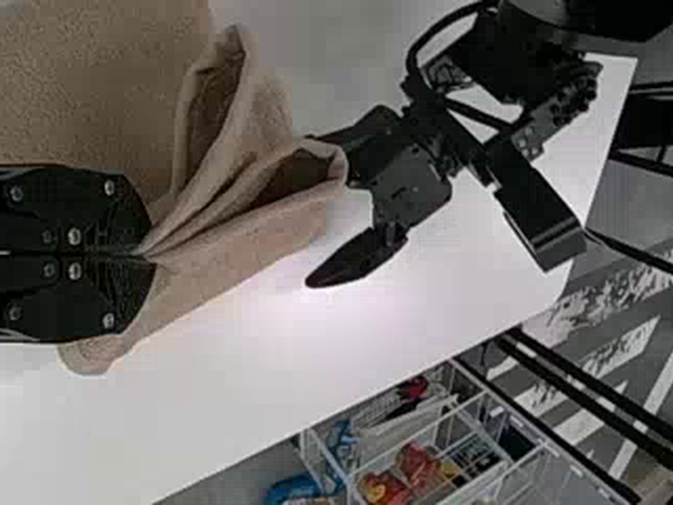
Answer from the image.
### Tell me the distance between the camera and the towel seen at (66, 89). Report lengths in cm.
25.7

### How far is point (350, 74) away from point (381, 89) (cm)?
3.7

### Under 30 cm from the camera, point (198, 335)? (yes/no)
No

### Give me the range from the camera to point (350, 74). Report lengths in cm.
37.9

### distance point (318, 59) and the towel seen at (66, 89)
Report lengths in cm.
18.4

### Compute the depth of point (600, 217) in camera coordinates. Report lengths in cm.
263.8

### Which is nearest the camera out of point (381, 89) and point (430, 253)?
point (381, 89)

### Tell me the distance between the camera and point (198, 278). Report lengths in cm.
34.2

